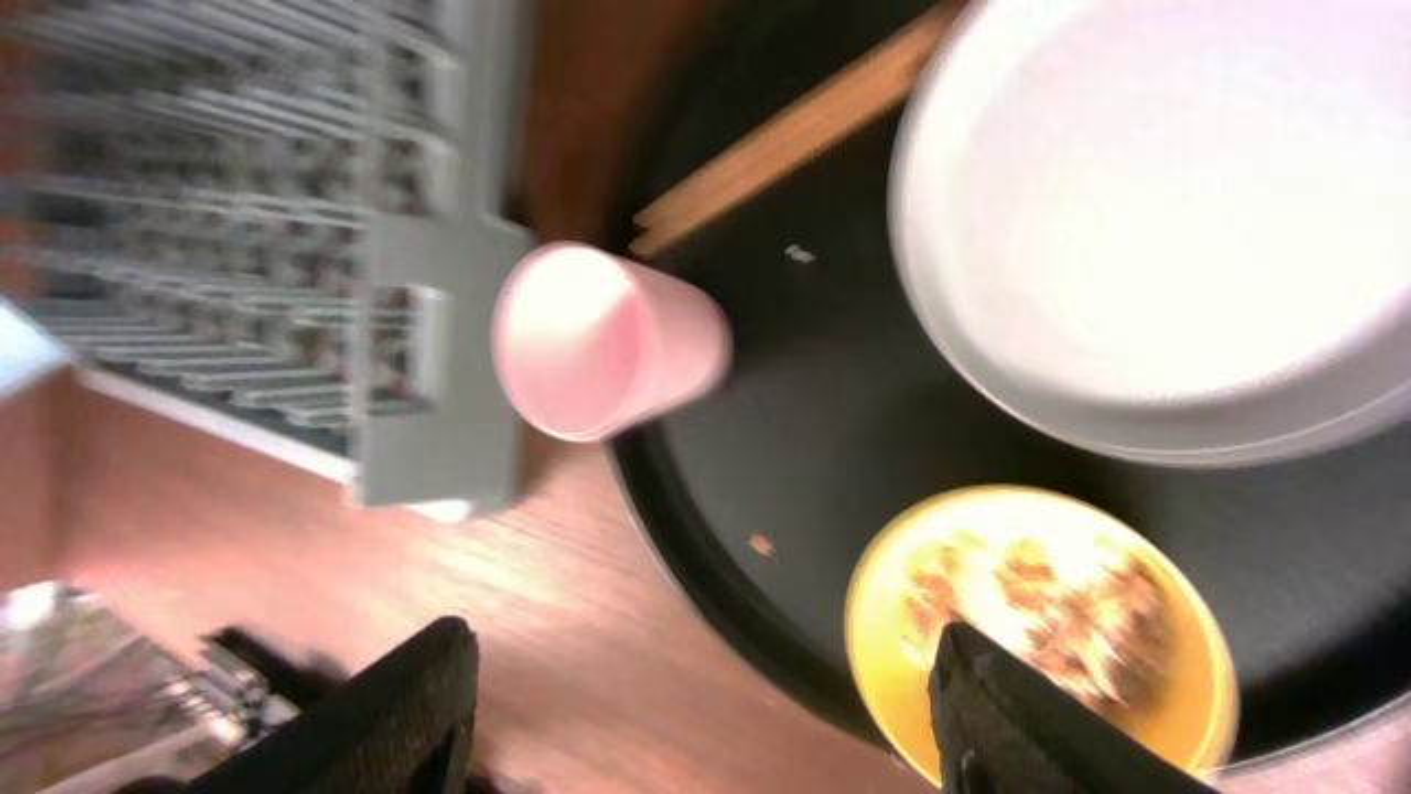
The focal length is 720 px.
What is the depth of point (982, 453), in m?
0.29
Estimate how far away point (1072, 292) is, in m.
0.27
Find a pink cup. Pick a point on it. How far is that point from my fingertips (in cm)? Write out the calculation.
Where the fingertips would meet: pixel (697, 657), depth ≈ 9.5 cm
Pink cup: pixel (609, 342), depth ≈ 33.8 cm
Forward = object depth - fingertip depth = 33.8 - 9.5 = 24.3 cm
Right of the fingertips ≈ -4.2 cm
Down from the fingertips ≈ -5.9 cm
Straight-line distance = √(forward² + right² + down²) = √(24.3² + (-4.2)² + (-5.9)²) = 25.4 cm
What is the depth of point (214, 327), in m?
0.56
